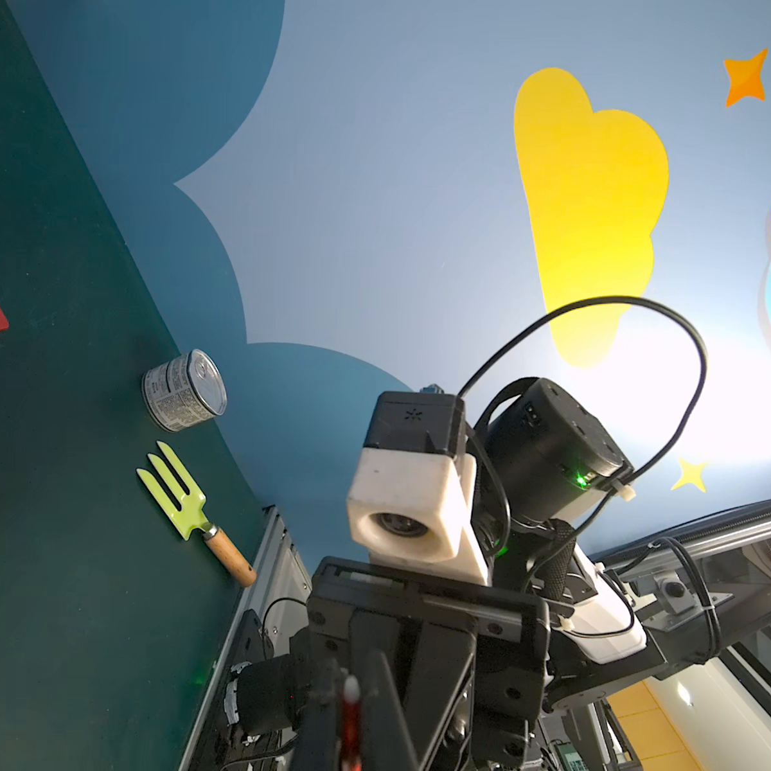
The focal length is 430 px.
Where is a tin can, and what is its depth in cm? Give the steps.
Location: (182, 387)
Edge pixels: (171, 360), (196, 424)
Span in the image = sqrt((196 - 171)**2 + (424 - 360)**2) = 69 px
Physical span ~ 7.1 cm
Depth = focal length * physical span / span in the image = 430 * 7.1 / 69 = 44.2 cm
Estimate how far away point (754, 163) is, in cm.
49.5
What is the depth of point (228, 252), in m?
0.575
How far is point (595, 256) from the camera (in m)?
0.542
